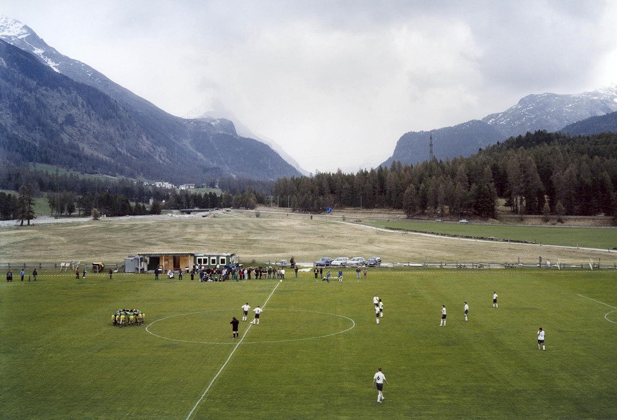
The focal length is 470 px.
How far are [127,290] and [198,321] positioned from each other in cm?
1928

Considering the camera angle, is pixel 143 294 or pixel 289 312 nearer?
pixel 289 312

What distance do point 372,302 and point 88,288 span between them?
35726mm

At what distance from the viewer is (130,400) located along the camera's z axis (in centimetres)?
2603

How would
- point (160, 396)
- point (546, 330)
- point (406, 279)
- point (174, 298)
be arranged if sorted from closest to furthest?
1. point (160, 396)
2. point (546, 330)
3. point (174, 298)
4. point (406, 279)

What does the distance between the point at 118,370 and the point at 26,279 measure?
153 ft

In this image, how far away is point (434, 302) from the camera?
51250 millimetres

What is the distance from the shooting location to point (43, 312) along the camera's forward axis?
151 ft

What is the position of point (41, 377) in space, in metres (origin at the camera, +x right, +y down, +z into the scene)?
(-16.55, 10.39, 29.23)

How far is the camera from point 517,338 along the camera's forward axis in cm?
3744

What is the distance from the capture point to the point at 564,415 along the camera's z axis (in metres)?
24.1

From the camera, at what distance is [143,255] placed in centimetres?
7638

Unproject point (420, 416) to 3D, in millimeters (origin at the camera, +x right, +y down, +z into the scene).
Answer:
(5704, 10528, 24062)

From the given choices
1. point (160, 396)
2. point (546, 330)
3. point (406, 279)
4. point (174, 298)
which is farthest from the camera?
point (406, 279)

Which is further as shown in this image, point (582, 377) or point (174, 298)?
point (174, 298)

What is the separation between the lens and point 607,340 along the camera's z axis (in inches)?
1439

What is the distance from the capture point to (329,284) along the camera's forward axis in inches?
2493

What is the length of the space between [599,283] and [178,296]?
5459 cm

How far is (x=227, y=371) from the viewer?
30453 millimetres

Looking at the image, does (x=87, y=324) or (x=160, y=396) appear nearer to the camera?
(x=160, y=396)

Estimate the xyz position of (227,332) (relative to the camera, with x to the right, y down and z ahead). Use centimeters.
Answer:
(-673, 1026, 3947)

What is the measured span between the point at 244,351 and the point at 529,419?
749 inches

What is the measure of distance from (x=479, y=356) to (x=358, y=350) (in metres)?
8.52
